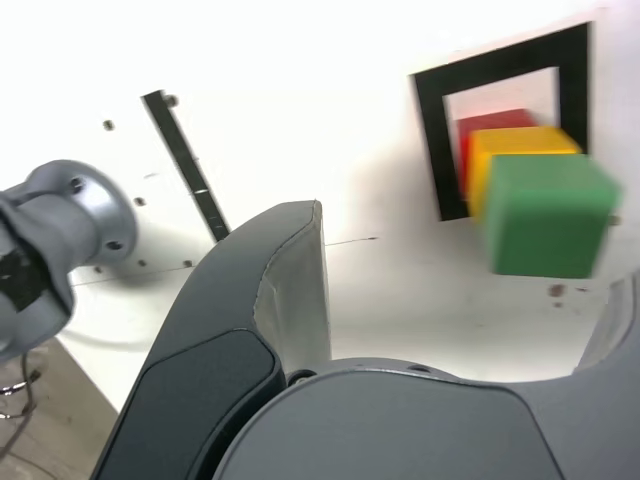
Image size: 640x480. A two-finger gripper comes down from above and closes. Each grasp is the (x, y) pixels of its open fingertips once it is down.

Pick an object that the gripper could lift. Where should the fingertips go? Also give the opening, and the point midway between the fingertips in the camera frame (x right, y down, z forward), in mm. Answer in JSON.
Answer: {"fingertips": [[447, 222], [628, 184]], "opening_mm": 75, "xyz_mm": [98, -16, 177]}

